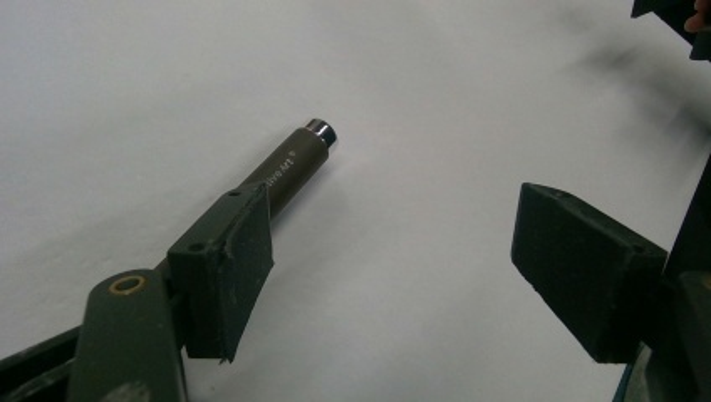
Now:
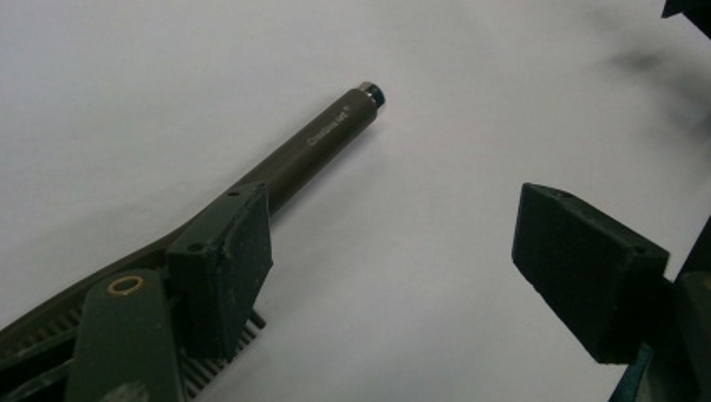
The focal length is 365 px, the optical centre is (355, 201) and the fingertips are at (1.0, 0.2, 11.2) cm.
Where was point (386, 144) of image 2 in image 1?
[344, 180]
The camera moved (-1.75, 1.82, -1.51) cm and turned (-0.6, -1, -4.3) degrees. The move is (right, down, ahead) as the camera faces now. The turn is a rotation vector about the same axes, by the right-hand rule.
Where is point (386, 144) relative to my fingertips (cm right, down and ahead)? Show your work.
In image 1: (344, 180)
Lens distortion: small
Corrected for the turn = (344, 180) rotated by (0.6, 1, 4.3) degrees = (352, 176)
Shift in x = 352 - 386 = -34 px
Pixels from centre = 352 - 355 = -3 px
Depth = (focal length * move right - pixels from centre * move ahead) / shift = (365 * (-1.75) - (-3) * (-1.51)) / (-34) = (-638.75 - 4.53) / (-34) = -643.28 / (-34) = 18.9 cm
Right of the camera = (x - centre x) * depth / focal length = (386 - 355) * 18.9 / 365 = 1.6 cm
Down from the camera = (y - centre y) * depth / focal length = (144 - 201) * 18.9 / 365 = -3.0 cm
From the fingertips = (right, down, depth) - fingertips = (1.6, -3.0, 18.9) - (1.0, 0.2, 11.2) = (0.6, -3.2, 7.7) cm
Would the fingertips close on that exact spot? no
